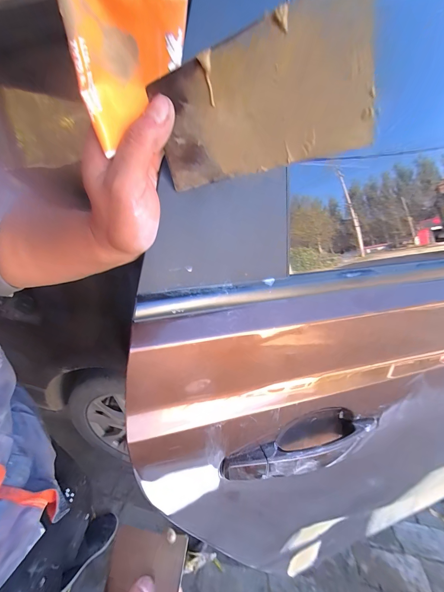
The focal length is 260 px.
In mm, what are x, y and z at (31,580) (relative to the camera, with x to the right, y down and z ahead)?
(-314, 468, 398)

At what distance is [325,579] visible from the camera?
0.925m

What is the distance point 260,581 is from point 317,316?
1.153 m

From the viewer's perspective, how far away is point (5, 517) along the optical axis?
30.7cm

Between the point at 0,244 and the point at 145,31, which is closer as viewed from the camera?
the point at 145,31

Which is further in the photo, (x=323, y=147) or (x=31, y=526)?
(x=31, y=526)

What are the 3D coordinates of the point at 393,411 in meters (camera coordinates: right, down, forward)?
(0.231, 0.158, 0.370)

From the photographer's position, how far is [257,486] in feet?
1.116

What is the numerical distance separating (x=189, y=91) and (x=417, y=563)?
1518 mm

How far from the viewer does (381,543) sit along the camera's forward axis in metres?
1.003

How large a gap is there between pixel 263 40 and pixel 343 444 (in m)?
0.382

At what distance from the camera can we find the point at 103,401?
1048mm

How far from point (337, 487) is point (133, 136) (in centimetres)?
53.0

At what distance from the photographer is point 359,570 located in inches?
36.94

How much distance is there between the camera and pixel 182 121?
18.2cm

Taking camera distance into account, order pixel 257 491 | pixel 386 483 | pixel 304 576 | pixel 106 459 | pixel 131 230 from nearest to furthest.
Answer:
pixel 131 230 → pixel 257 491 → pixel 386 483 → pixel 304 576 → pixel 106 459

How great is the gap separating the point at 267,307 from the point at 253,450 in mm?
170

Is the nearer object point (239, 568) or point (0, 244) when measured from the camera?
point (0, 244)

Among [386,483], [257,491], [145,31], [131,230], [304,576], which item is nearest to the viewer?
[145,31]

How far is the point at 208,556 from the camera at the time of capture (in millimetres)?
908

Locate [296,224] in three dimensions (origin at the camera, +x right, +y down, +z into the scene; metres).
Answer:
(0.363, -0.350, 1.353)

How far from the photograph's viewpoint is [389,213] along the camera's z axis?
1537 millimetres

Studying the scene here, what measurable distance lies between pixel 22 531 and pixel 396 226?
2008 mm
